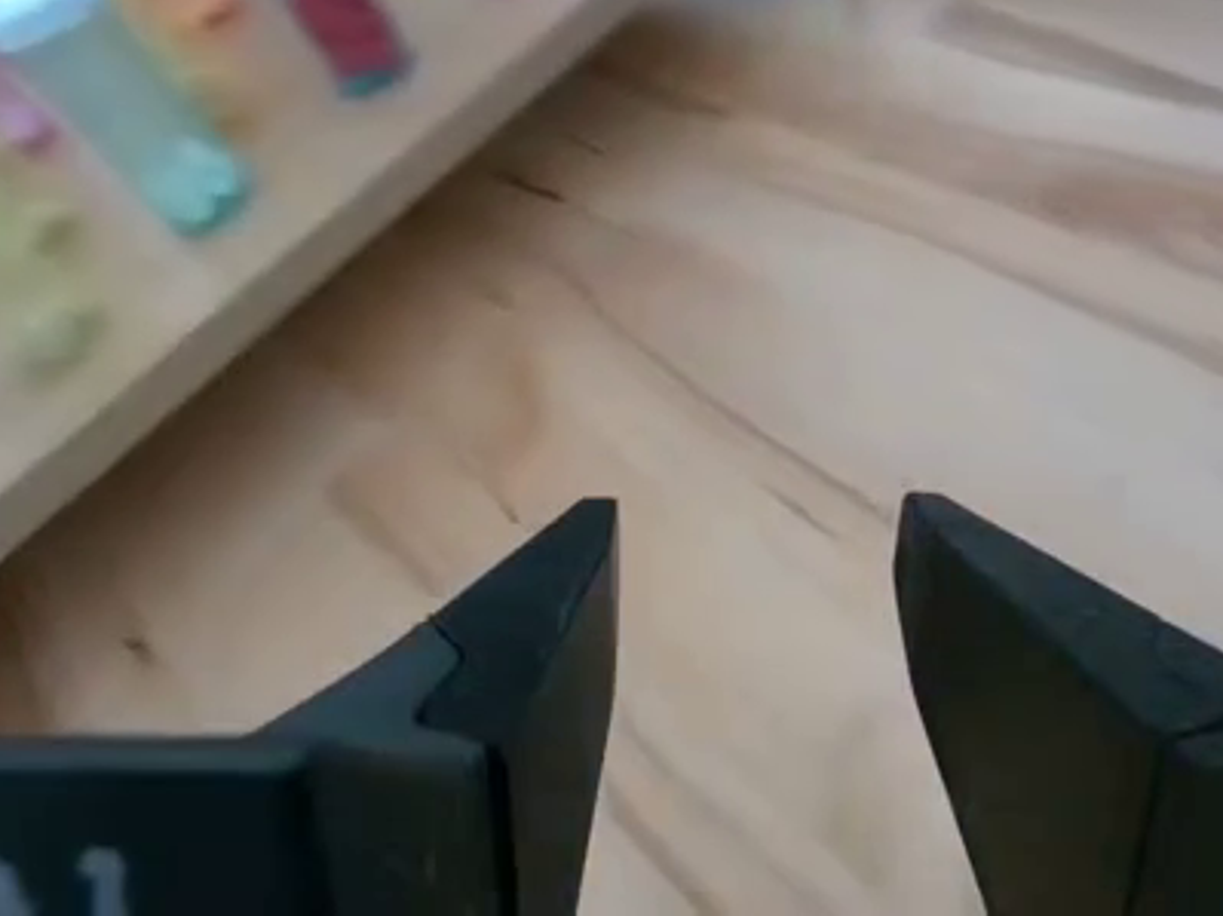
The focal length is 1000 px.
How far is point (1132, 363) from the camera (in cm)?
19.2
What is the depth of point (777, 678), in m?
0.173
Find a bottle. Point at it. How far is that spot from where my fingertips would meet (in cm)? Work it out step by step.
Where the fingertips would meet: at (769, 533), depth ≈ 10.9 cm
Bottle: at (47, 16), depth ≈ 20.5 cm
Ahead = object depth - fingertip depth = 20.5 - 10.9 = 9.6 cm
Right of the fingertips ≈ -14.1 cm
Down from the fingertips ≈ -9.1 cm
Straight-line distance = √(ahead² + right² + down²) = √(9.6² + (-14.1)² + (-9.1)²) = 19.3 cm
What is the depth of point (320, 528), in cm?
23.0
